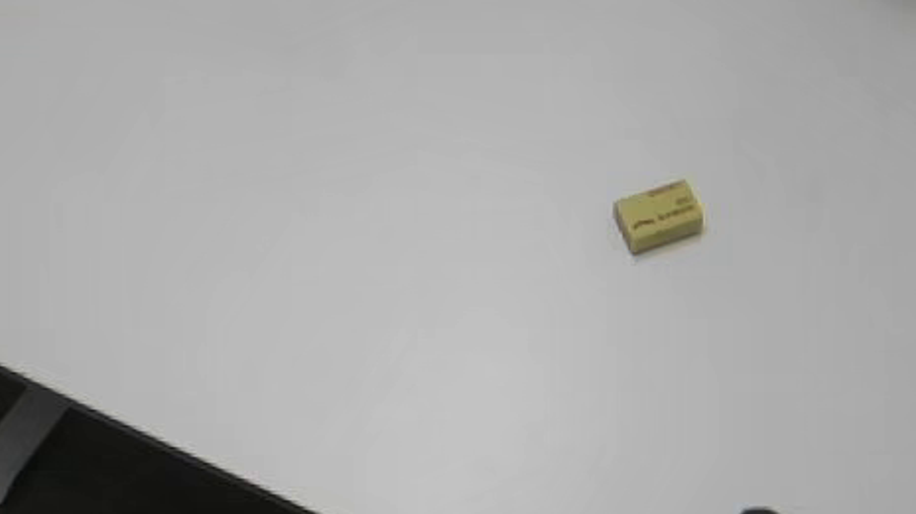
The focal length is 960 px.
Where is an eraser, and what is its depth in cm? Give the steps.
Position in the image: (664, 215)
Endpoints: (621, 228), (698, 204)
Span in pixels = √((698 - 621)² + (228 - 204)²) = 81 px
Real span ≈ 3.3 cm
Depth = focal length · real span / span in pixels = 960 · 3.3 / 81 = 39.1 cm
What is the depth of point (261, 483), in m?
0.357
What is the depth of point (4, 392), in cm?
110.3
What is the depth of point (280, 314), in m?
0.388
